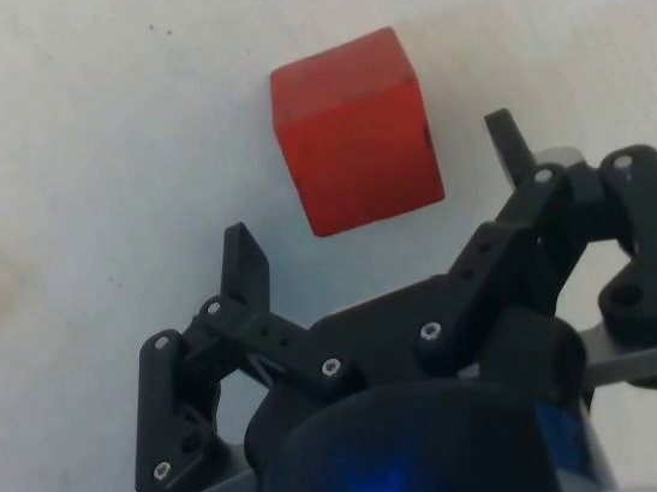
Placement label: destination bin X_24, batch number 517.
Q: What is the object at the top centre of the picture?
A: A red block
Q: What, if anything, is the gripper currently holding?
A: Nothing
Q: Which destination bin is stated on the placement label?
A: X_24
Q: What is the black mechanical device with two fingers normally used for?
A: Grasping and moving objects
Q: need width of the red cube seen at 358,129
Tell me briefly.
A: About 0.047m.
